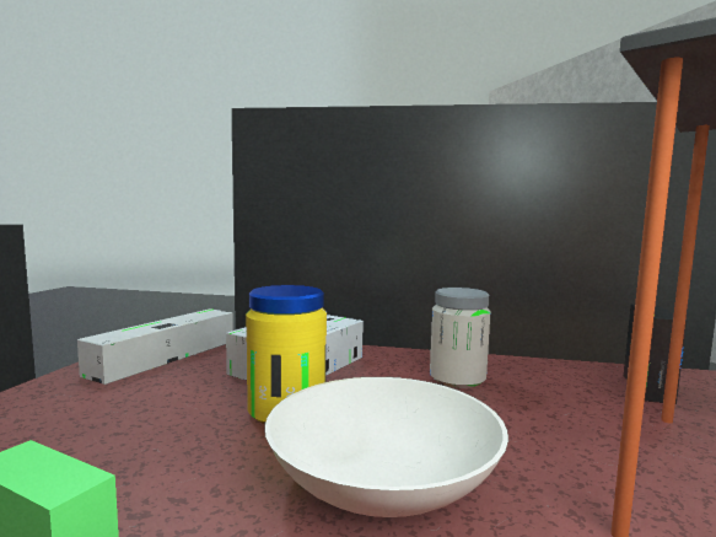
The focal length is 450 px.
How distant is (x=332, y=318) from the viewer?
565mm

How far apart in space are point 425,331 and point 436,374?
39.8cm

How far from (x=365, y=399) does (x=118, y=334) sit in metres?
0.30

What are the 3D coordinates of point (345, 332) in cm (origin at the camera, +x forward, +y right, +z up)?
(52.7, -1.4, -7.5)

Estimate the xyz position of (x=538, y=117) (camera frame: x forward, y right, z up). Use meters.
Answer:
(0.790, 0.317, 0.265)

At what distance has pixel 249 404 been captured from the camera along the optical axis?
38.7 cm

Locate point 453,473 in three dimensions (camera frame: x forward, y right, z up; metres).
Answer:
(0.299, 0.064, -0.138)

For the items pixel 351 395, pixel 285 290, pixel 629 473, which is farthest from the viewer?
pixel 285 290

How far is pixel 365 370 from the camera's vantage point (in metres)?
0.52

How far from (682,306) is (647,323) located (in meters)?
0.20

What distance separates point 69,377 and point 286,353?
10.95 inches

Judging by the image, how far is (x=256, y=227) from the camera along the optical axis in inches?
36.11

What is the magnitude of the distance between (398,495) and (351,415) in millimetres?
137

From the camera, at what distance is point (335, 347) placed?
512 millimetres

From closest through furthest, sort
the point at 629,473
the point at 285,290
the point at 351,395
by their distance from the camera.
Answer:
the point at 629,473 < the point at 351,395 < the point at 285,290

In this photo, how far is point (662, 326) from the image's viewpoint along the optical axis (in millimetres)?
429

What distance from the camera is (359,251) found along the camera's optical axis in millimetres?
881

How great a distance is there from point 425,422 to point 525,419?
4.23 inches

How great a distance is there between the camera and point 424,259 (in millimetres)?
857

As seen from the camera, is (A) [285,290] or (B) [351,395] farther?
(A) [285,290]

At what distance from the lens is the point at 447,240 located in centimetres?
84.5
